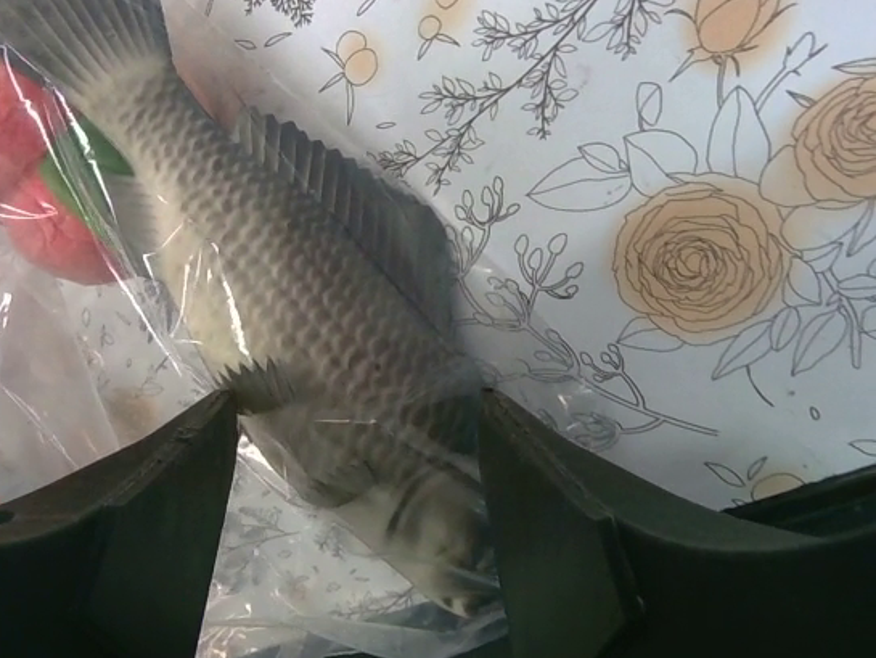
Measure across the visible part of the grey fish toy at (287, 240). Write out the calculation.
Real span ~ 6.3 cm
Edges: (181, 318), (376, 177)
Span in the image = sqrt((376 - 181)**2 + (318 - 177)**2) = 241 px
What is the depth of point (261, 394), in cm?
15.0
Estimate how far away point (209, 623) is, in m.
0.282
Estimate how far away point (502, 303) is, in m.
0.180
